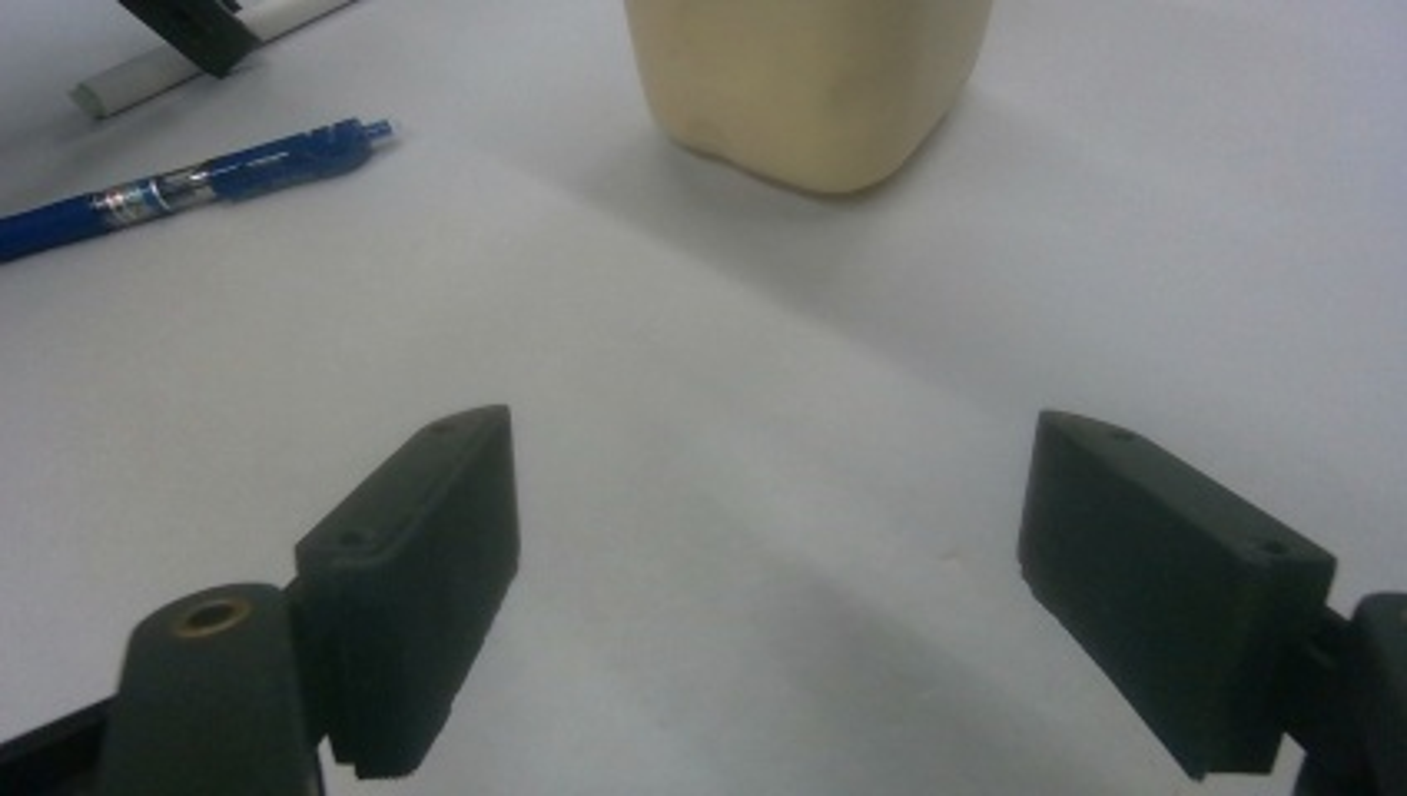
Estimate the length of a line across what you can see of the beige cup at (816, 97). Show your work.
Real span ~ 8.9 cm
Opposite edges: (645, 97), (957, 97)
Span in pixels = 957 - 645 = 312 px
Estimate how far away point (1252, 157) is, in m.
0.20
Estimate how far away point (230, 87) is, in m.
0.27
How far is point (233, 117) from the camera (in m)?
0.26
